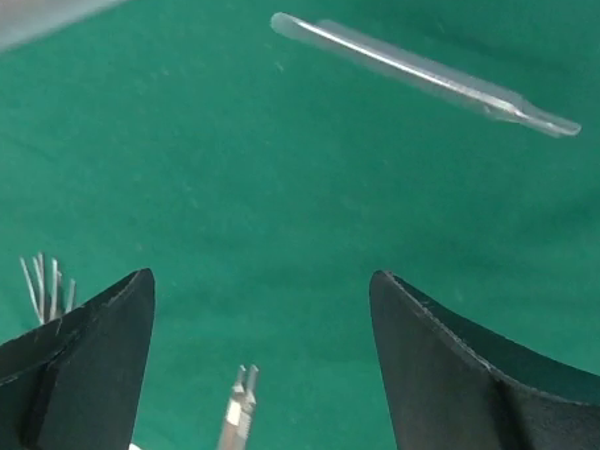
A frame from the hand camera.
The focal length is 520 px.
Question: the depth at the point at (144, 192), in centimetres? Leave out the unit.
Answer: 34.9

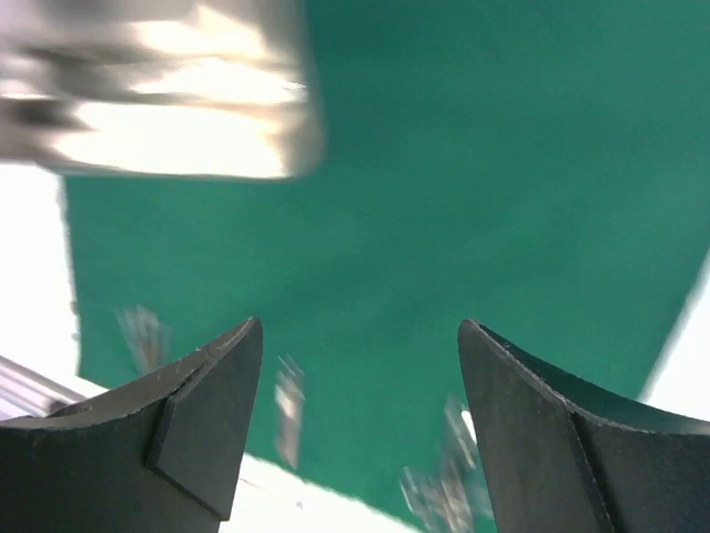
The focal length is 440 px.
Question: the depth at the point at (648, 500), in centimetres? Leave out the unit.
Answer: 5.4

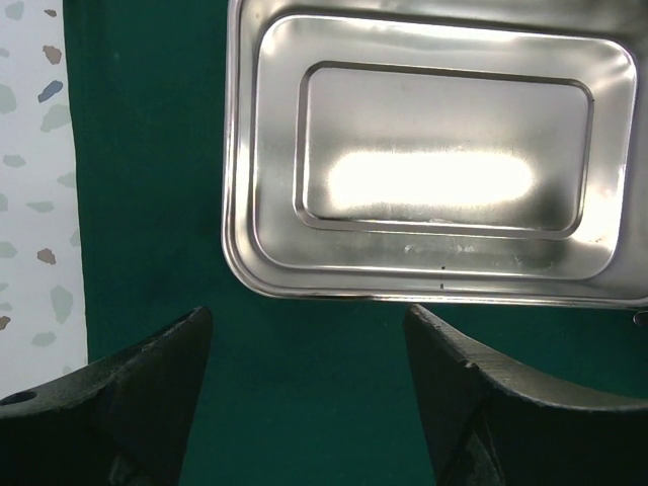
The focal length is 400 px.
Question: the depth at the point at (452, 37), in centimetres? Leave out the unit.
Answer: 23.2

